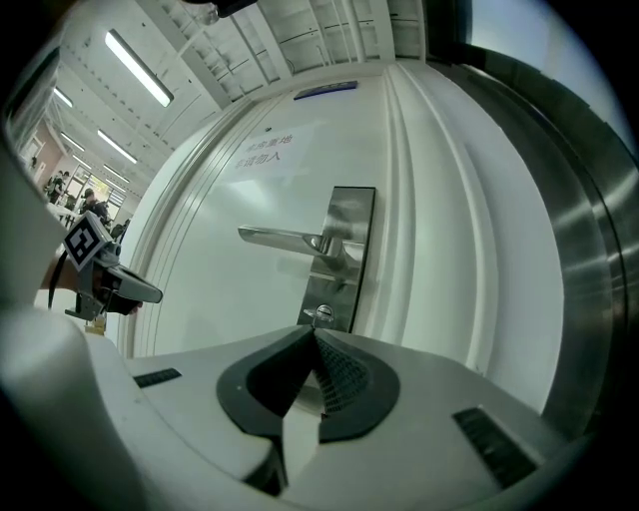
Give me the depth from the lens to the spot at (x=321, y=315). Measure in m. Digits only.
0.181
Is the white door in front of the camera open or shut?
The white door is shut.
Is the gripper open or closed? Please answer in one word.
Closed
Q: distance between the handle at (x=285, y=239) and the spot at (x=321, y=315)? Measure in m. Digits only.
0.105
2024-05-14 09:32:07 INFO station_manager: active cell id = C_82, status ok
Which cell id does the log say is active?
The active cell id is C_82.
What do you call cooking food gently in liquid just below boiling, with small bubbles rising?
Simmering
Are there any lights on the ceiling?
Yes, there are several long bright lights on the ceiling.
